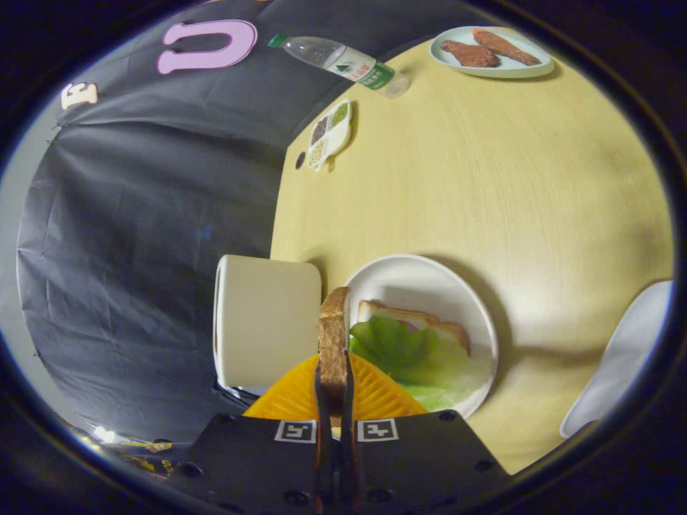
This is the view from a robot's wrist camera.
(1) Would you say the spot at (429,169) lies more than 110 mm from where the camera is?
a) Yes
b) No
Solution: a
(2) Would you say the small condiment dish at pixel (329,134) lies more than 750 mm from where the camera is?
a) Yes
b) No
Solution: b
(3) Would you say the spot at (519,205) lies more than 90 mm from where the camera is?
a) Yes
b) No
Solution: a
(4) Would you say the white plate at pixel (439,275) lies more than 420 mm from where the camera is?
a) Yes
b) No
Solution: b
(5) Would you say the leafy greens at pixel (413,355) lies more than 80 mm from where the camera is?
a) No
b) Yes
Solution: b
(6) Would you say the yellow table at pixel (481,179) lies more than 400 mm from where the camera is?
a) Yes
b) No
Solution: b
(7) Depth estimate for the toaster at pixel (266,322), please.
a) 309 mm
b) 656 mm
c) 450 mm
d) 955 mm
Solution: a
